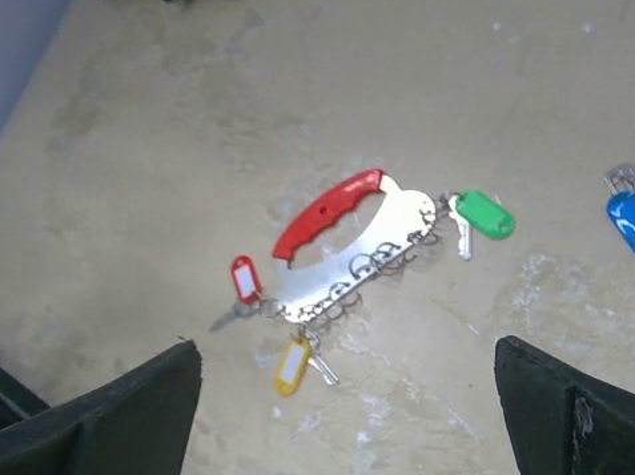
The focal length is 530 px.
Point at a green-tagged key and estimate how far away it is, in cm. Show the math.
Location: (483, 213)
Edges: (461, 196), (509, 233)
Apparent span = √((509 - 461)² + (233 - 196)²) = 61 px
Real span ≈ 4.7 cm
Distance = focal length · real span / apparent span = 530 · 4.7 / 61 = 40.8 cm
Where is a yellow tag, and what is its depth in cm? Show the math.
Location: (294, 362)
Edges: (283, 395), (302, 339)
Apparent span = √((302 - 283)² + (395 - 339)²) = 59 px
Real span ≈ 4.8 cm
Distance = focal length · real span / apparent span = 530 · 4.8 / 59 = 43.1 cm
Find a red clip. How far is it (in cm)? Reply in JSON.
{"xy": [248, 284], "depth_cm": 46.3}
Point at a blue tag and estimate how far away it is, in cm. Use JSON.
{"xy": [629, 210], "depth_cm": 34.4}
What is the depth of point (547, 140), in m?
0.386
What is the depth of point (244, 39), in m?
0.556
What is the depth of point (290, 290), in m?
0.444
